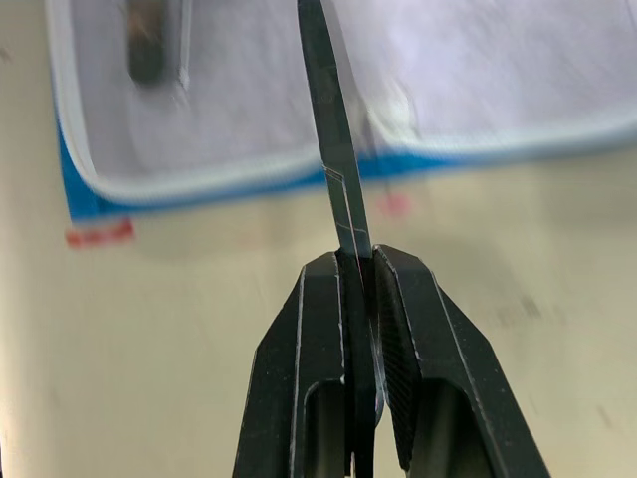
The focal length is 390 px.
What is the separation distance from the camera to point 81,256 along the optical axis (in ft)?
0.40

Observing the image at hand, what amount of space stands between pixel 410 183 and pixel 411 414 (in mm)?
74

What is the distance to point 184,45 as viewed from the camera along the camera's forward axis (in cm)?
11.9

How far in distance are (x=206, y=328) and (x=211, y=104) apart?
2.74 inches

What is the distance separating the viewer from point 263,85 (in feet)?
0.39

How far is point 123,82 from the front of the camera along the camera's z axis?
119 millimetres

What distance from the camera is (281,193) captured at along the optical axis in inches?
4.64

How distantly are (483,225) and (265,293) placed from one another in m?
0.07

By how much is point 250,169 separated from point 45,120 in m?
0.07

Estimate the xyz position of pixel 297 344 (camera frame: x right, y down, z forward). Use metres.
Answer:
(-0.004, 0.018, 0.064)

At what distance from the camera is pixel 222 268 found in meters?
0.12

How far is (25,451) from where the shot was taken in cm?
12.2

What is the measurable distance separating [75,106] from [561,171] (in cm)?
15.2

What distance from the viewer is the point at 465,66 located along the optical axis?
0.12 meters

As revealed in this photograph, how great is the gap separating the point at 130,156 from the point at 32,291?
0.178 ft

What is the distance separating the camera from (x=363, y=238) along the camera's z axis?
0.10 m

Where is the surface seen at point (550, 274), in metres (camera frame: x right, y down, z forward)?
(0.072, 0.012, 0.120)

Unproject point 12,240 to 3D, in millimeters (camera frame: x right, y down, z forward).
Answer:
(-98, 2, 123)
